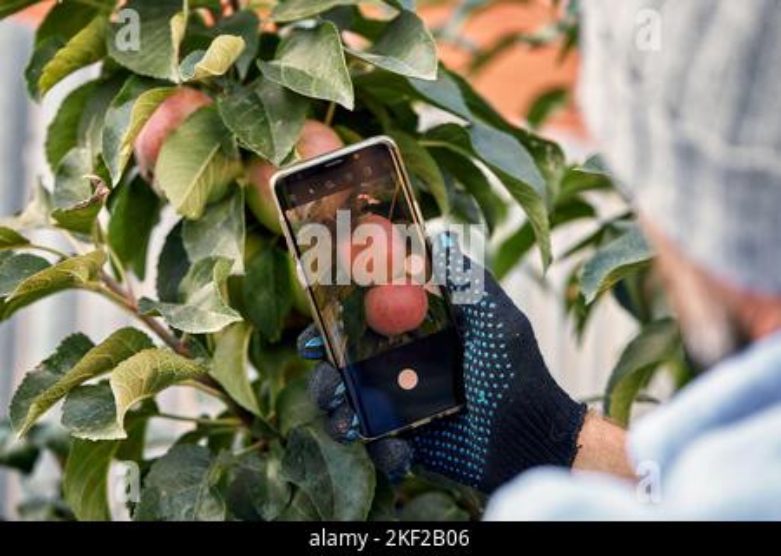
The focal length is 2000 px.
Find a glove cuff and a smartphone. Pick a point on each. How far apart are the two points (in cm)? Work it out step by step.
Glove cuff: pixel (533, 436), depth ~ 107.8 cm
Smartphone: pixel (372, 284), depth ~ 106.2 cm
Difference in the image plane ~ 12.0 cm
Depth difference = 107.8 - 106.2 = 1.6 cm
Distance = sqrt(difference in the image plane**2 + depth difference**2) = sqrt(12.0**2 + 1.6**2) = 12.1 cm
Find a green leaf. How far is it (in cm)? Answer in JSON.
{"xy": [504, 171], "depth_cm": 115.7}
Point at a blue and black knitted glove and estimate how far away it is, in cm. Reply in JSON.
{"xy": [493, 400], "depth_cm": 107.6}
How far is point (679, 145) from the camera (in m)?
0.70
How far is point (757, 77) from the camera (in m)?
0.70
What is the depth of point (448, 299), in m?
1.08
